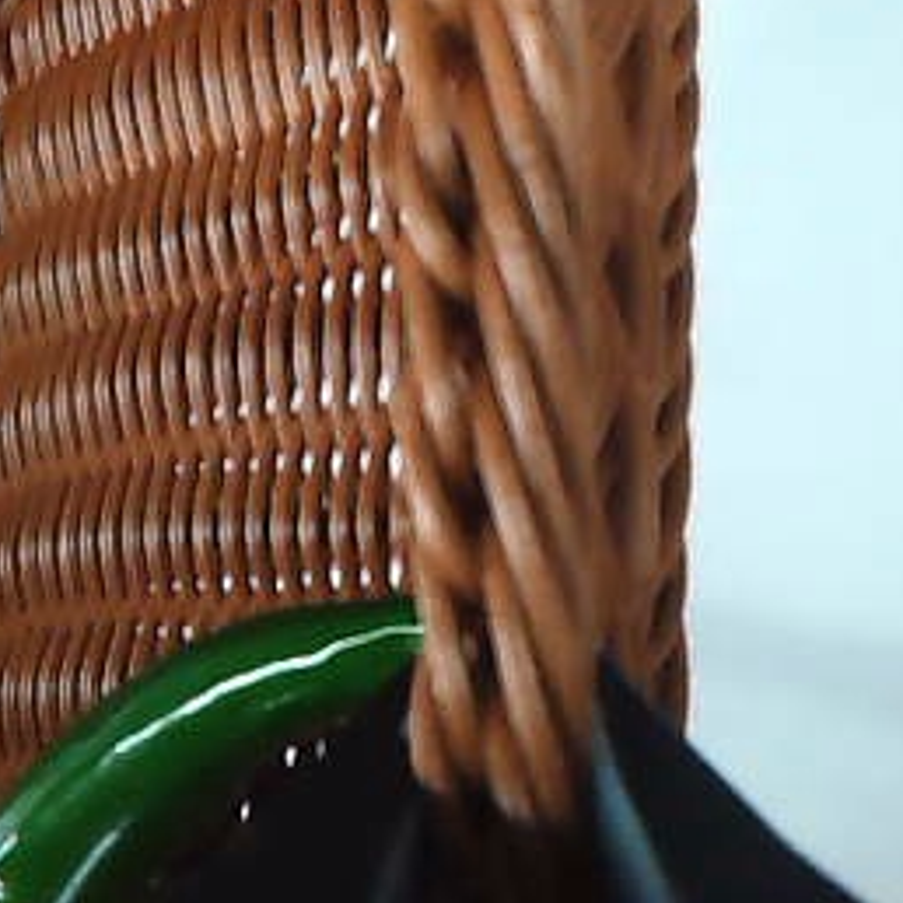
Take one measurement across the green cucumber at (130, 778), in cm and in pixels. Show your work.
Real span ≈ 1.8 cm
Endpoints: (84, 723), (183, 840)
Span in the image = √((183 − 84)² + (840 − 723)²) = 153 px
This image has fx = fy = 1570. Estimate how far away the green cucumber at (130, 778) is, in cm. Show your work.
Distance = focal length × real span ÷ span in the image = 1570 × 1.8 ÷ 153 = 18.5 cm
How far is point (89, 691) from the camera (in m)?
0.232
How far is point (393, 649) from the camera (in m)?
0.172
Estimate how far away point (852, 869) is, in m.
0.295
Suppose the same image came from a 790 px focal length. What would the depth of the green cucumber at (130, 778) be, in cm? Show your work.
Distance = focal length × real span ÷ span in the image = 790 × 1.8 ÷ 153 = 9.3 cm
